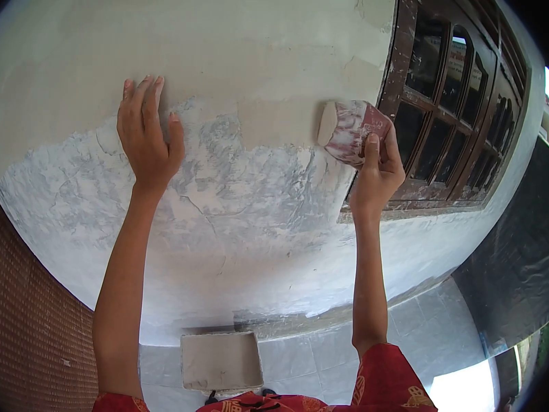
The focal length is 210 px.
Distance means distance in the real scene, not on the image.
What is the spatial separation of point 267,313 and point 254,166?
71.9 centimetres

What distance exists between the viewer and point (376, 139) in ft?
0.846

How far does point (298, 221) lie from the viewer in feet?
1.434

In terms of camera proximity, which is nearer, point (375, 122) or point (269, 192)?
point (375, 122)

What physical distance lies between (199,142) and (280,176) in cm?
14.5

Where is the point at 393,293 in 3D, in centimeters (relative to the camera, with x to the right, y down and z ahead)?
(79.3, 55.8, 113.3)

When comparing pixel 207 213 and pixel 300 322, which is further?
pixel 300 322

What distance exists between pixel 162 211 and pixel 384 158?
382 mm

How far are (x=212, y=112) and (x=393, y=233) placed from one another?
0.594 m

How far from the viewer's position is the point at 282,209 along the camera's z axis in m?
0.403

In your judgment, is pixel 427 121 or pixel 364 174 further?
pixel 427 121

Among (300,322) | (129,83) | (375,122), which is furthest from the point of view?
(300,322)

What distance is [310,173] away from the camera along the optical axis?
36.3 cm

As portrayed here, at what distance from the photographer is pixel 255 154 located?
315 mm

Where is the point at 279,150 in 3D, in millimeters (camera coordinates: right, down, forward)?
(8, -85, 320)

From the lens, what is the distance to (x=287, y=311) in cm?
84.8

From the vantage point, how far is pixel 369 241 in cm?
27.9

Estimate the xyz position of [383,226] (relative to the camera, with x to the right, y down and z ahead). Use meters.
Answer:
(0.304, 0.056, 0.530)

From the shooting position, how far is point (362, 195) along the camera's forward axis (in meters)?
0.264

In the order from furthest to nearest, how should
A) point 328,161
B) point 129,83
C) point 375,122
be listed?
point 328,161, point 375,122, point 129,83

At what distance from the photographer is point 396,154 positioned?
24.8cm

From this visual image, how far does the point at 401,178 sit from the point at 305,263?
0.383 meters

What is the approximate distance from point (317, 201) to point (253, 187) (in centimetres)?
13.3
